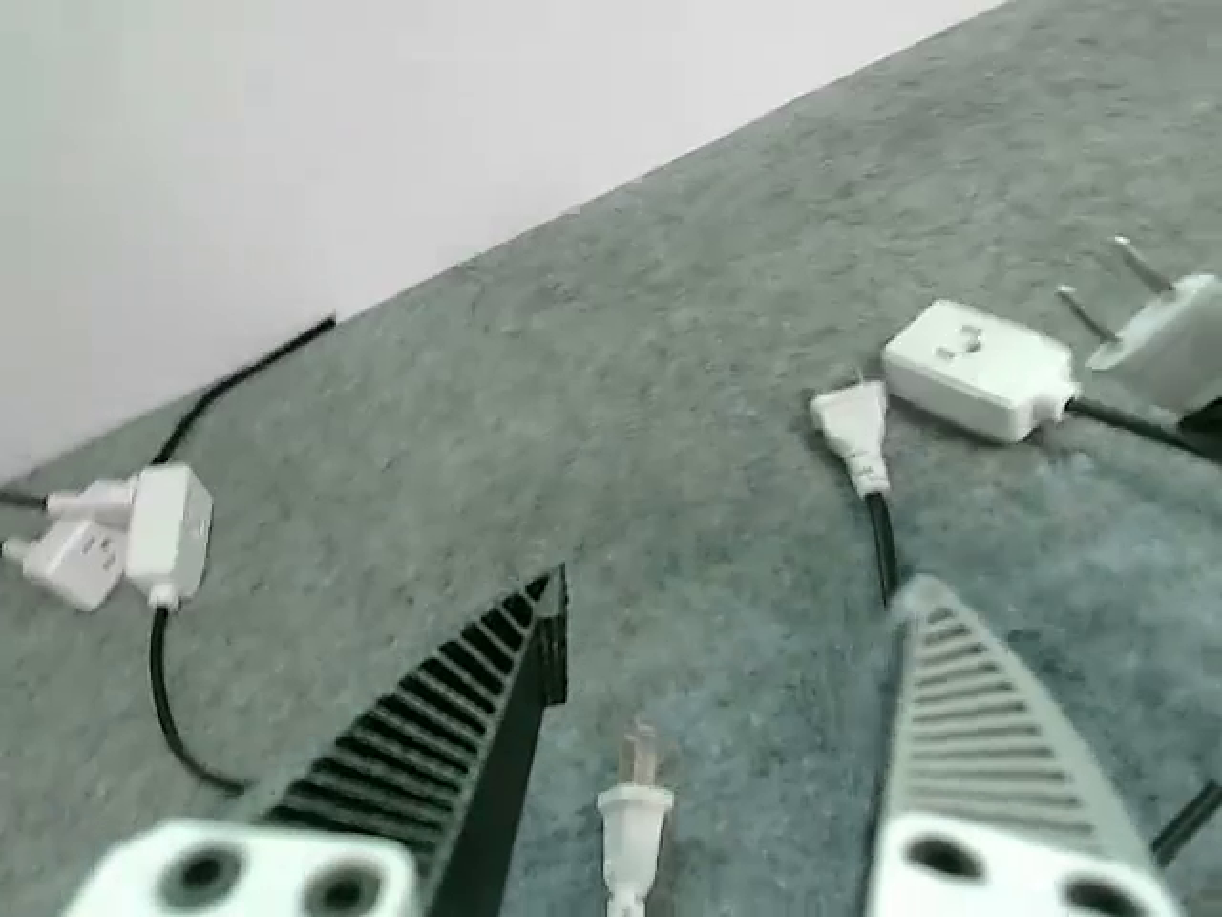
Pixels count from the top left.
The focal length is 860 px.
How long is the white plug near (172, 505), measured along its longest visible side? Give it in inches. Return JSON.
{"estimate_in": 2.3}
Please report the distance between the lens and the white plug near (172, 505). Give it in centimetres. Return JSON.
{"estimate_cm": 34.1}
